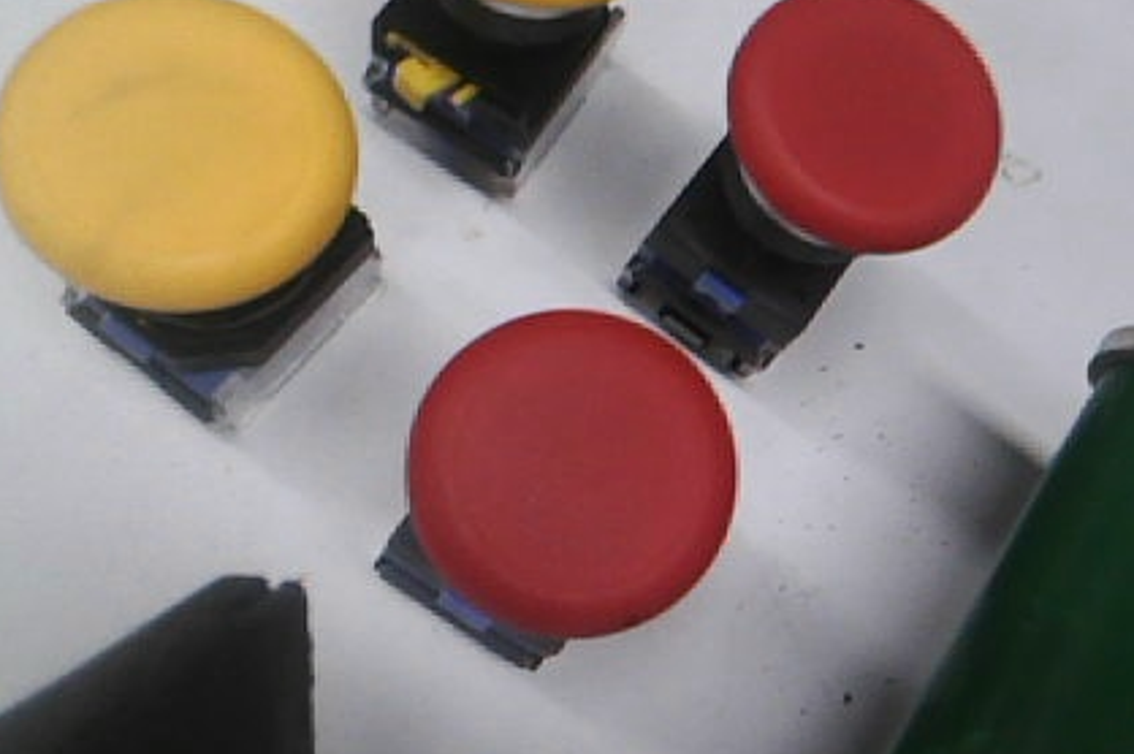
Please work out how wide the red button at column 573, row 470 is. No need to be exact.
approx. 38 mm
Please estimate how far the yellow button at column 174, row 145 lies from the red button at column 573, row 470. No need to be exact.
approx. 57 mm
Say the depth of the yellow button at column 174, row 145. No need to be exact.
approx. 150 mm
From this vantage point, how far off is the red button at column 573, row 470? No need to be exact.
approx. 154 mm
